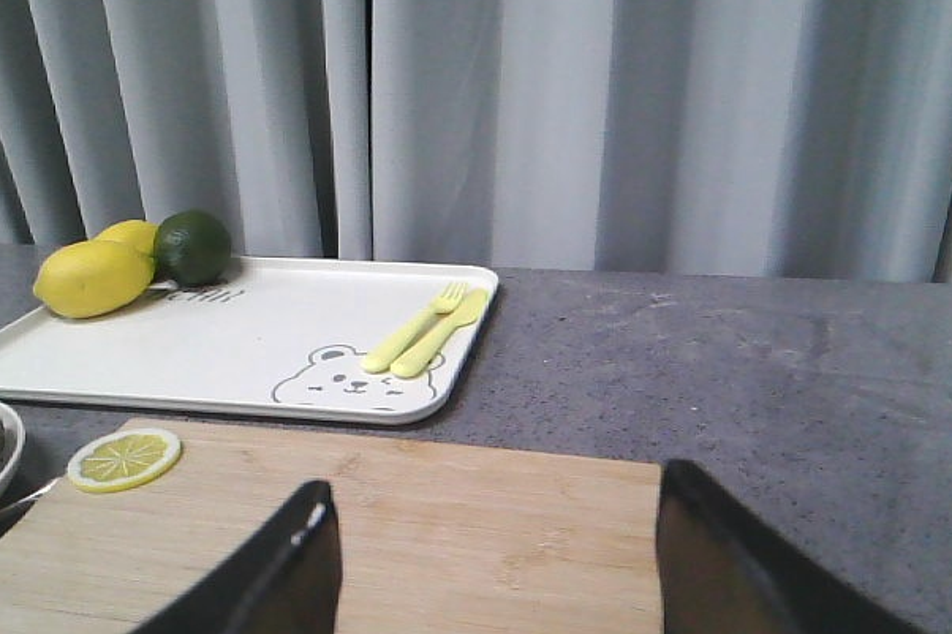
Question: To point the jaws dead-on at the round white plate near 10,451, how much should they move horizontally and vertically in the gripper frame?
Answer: 27.1 centimeters to the left / 15.3 centimeters down

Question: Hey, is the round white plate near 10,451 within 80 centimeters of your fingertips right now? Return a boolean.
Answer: true

